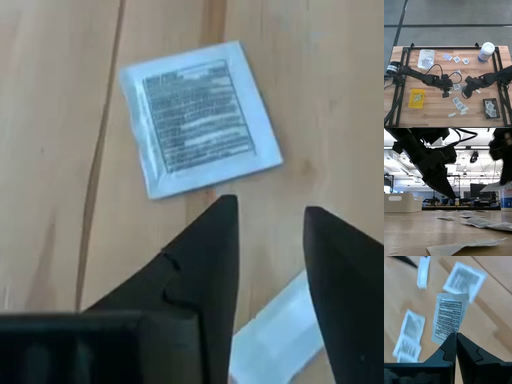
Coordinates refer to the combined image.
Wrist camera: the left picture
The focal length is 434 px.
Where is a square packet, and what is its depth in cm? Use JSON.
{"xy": [198, 116], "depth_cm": 16.8}
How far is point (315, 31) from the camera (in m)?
0.182
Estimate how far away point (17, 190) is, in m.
0.158
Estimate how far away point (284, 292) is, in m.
0.148
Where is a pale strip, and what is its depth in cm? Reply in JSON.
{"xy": [270, 334], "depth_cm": 14.4}
